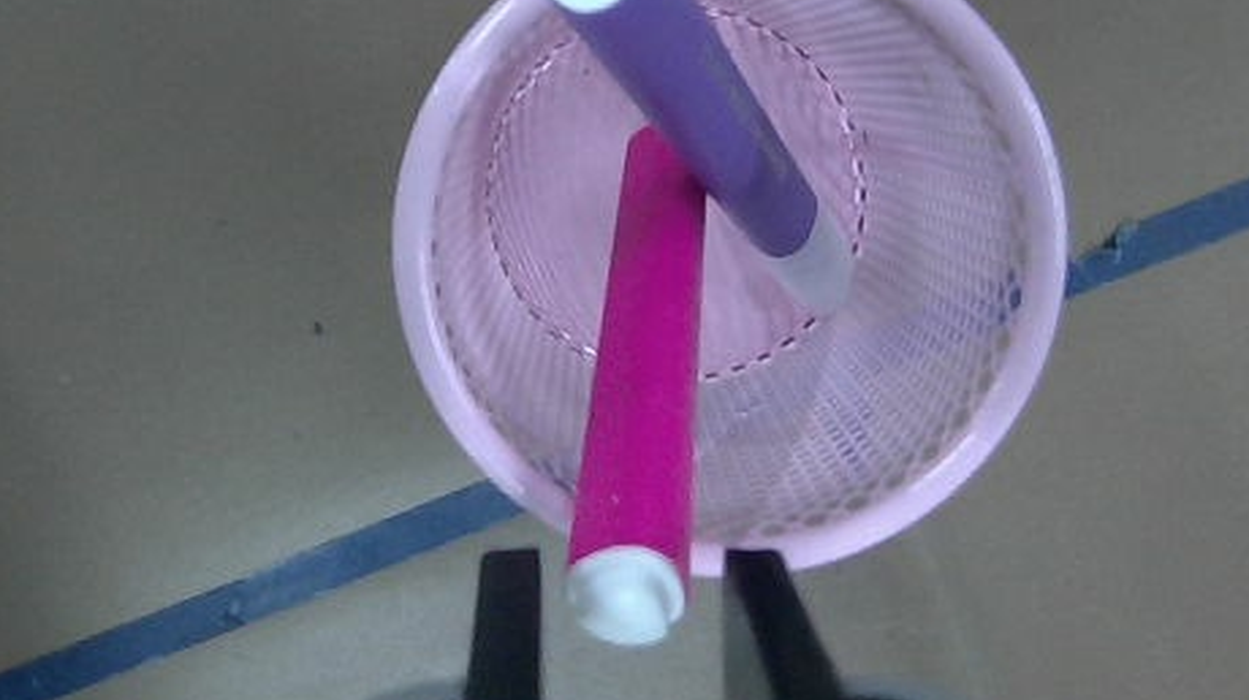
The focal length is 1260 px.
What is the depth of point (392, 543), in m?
0.275
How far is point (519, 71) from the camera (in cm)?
19.6
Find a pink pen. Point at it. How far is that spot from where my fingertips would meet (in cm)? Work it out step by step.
Where the fingertips would meet: pixel (631, 631), depth ≈ 16.0 cm
Pink pen: pixel (636, 459), depth ≈ 16.1 cm
Ahead = object depth - fingertip depth = 16.1 - 16.0 = 0.1 cm
Right of the fingertips ≈ 0.1 cm
Down from the fingertips ≈ -2.2 cm
Distance = sqrt(ahead^2 + right^2 + down^2) = sqrt(0.1^2 + 0.1^2 + (-2.2)^2) = 2.2 cm
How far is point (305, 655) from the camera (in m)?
0.277
